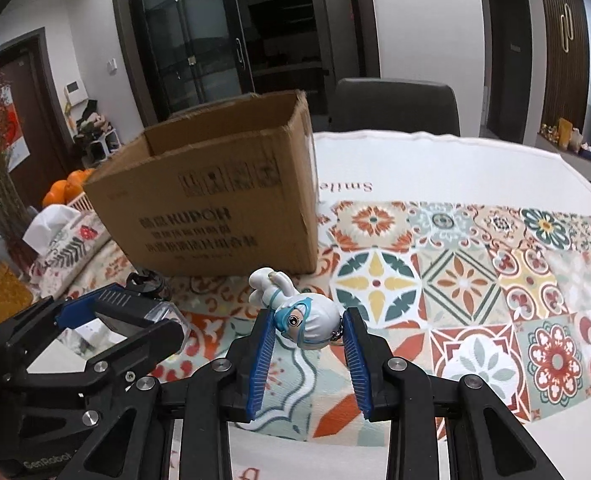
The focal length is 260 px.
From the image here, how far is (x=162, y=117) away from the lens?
5.027 ft

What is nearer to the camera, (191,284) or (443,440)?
(443,440)

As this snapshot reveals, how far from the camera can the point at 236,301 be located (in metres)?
0.247

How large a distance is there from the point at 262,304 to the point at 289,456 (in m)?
0.117

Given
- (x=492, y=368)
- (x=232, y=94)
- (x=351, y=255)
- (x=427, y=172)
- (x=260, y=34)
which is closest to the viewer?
(x=492, y=368)

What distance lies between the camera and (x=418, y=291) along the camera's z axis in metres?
0.218

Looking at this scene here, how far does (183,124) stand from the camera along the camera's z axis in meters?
0.294

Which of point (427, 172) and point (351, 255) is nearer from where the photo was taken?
point (351, 255)

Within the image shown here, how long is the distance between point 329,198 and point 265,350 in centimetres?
29.0

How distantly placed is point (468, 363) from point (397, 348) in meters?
0.063

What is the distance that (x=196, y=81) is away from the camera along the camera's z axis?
1.349 meters

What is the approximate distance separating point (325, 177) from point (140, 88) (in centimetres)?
172.1

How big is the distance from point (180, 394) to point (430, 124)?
0.782 metres

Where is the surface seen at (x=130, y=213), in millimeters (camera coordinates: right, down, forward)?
(-163, -27, 218)

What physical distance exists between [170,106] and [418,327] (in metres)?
1.909

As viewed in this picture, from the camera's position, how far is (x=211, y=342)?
0.216 metres

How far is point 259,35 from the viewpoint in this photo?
258.2 centimetres

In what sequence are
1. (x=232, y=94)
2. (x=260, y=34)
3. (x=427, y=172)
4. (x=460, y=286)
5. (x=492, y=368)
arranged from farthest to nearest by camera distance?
(x=260, y=34) → (x=232, y=94) → (x=427, y=172) → (x=460, y=286) → (x=492, y=368)

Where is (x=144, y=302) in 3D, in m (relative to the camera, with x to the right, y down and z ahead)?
(-0.079, 0.032, 0.116)

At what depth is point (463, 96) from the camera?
101.3 centimetres

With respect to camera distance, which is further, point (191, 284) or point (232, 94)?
point (232, 94)

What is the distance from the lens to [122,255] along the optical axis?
0.348 m

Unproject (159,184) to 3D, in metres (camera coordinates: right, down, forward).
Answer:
(-0.114, -0.047, 0.192)
